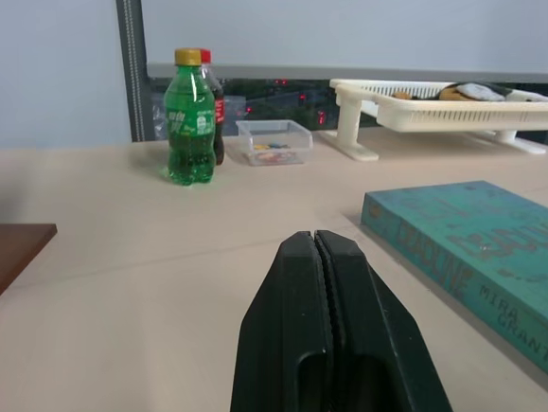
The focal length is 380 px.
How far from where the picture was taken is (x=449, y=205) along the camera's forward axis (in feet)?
1.18

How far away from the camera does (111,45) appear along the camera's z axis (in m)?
0.72

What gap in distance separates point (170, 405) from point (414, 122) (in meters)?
0.50

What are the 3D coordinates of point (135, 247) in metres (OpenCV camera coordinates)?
(-0.120, 0.037, 0.328)

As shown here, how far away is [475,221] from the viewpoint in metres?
0.33

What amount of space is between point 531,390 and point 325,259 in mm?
202

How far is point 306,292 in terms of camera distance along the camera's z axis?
0.07m

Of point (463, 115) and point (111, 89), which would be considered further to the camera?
point (111, 89)

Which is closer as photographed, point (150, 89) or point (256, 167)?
point (256, 167)

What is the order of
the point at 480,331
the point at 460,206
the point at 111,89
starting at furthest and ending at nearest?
the point at 111,89 > the point at 460,206 > the point at 480,331

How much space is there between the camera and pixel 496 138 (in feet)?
2.46

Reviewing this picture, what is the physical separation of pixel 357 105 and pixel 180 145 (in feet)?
1.04

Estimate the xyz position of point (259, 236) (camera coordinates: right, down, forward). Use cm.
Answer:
(-1.3, 2.9, 35.5)

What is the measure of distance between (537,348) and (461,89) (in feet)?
1.82

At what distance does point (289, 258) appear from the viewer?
0.08 metres

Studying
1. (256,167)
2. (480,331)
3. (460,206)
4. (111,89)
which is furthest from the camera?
(111,89)

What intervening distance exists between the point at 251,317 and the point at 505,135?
81.9cm

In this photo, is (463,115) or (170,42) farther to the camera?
(170,42)

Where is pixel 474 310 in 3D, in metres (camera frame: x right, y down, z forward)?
(0.140, 0.073, 0.256)

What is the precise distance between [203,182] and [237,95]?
0.58 meters

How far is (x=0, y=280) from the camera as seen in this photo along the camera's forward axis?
0.27 metres

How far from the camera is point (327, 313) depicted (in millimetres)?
65

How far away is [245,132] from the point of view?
57.9 cm
